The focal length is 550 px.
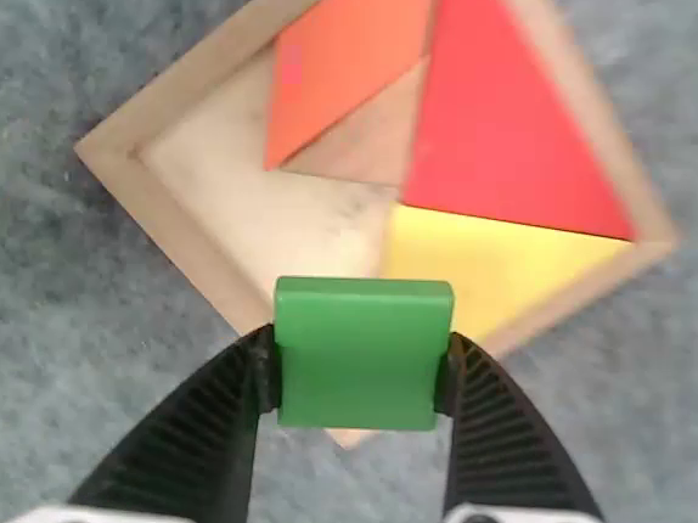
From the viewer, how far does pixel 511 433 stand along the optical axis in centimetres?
9.5

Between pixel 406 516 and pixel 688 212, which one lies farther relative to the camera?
pixel 406 516

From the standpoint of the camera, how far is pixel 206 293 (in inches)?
6.38

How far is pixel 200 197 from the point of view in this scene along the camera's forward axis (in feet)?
0.51

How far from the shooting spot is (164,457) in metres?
0.09

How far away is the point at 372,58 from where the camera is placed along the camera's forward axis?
0.14 meters

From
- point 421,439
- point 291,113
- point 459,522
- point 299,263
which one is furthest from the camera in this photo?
point 421,439

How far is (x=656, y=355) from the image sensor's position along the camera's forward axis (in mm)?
180

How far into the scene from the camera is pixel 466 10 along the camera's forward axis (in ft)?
0.45

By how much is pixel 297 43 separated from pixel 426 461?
5.58 inches

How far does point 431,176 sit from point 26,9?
0.370ft

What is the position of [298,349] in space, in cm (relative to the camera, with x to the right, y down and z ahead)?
(-1.1, 1.9, 11.9)

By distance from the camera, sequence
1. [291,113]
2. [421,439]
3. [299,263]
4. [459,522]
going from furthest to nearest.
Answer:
1. [421,439]
2. [299,263]
3. [291,113]
4. [459,522]

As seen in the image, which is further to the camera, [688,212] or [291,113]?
[688,212]

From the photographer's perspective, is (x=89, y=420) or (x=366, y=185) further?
(x=89, y=420)

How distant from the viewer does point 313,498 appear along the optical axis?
195 mm

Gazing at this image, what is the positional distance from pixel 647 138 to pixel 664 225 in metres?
0.03

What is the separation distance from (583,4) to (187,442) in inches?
5.61

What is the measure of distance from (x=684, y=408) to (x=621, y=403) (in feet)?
0.07

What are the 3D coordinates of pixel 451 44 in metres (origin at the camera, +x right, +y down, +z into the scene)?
(0.026, -0.055, 0.138)

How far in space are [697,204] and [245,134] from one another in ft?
0.44

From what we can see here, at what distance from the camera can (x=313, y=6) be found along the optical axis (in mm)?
136

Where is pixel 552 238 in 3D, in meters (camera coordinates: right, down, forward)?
(0.058, -0.006, 0.155)
